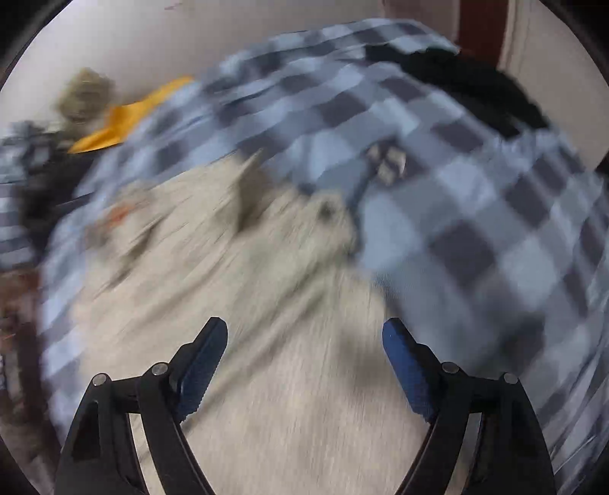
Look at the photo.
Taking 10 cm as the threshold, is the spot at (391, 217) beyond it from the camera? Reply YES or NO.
YES
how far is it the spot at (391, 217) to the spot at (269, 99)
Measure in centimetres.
32.3 cm
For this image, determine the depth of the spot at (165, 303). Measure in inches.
9.2 in
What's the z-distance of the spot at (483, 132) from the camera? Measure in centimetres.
26.7 cm
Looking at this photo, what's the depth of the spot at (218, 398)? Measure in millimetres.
188 mm
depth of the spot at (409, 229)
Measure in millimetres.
245 mm
